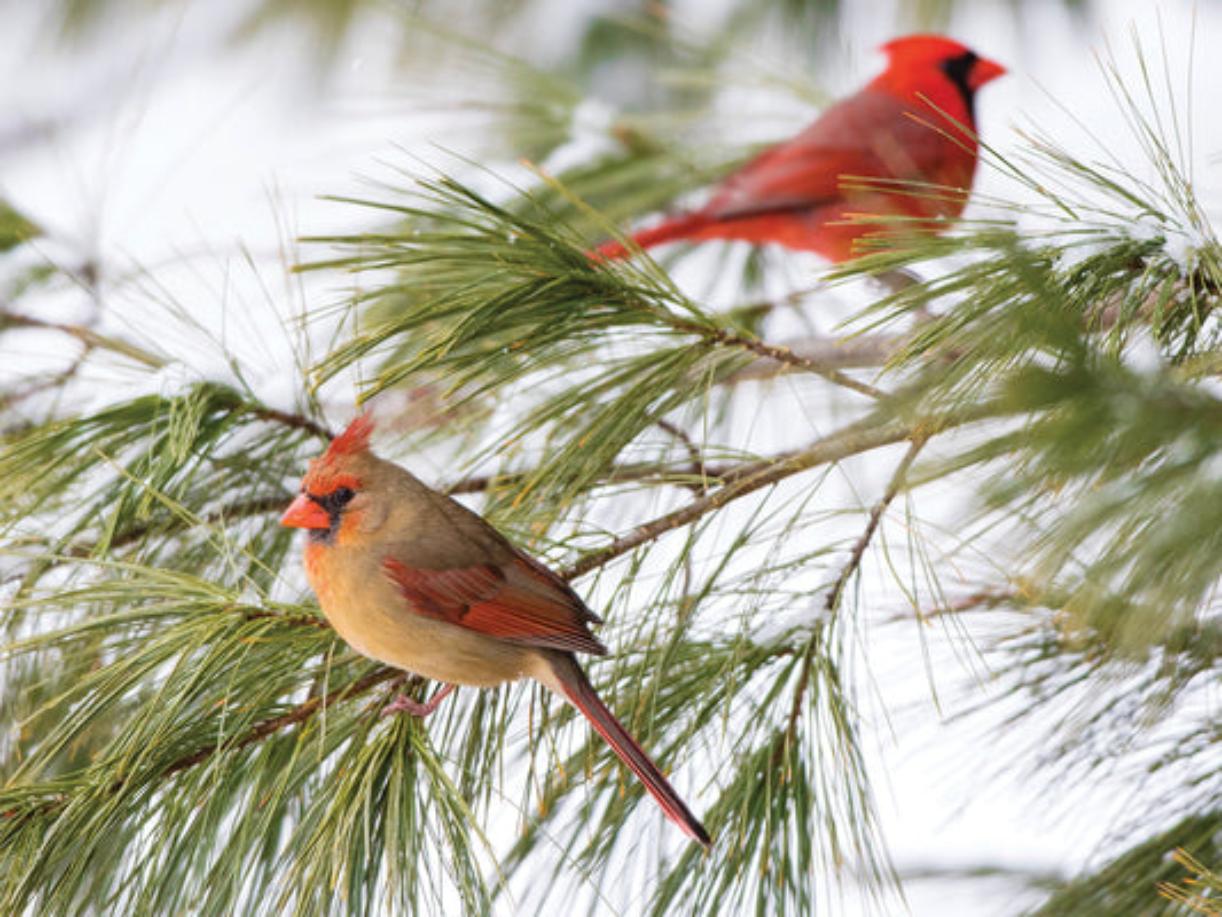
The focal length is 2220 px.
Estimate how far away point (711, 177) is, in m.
1.20
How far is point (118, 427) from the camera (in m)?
0.84
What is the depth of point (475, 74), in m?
1.19
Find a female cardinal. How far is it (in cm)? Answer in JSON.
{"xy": [445, 594], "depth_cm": 81.0}
